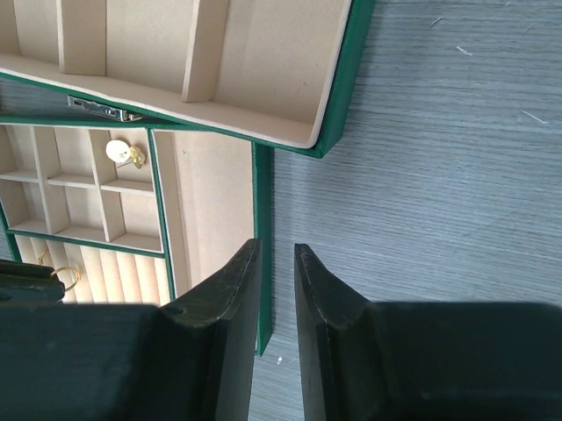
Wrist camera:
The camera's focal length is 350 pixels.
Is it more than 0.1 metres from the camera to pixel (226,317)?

no

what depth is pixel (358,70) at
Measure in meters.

0.178 metres

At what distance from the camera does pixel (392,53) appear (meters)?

0.172 metres

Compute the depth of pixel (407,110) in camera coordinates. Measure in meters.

0.179 metres

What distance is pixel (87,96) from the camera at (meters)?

0.163 metres

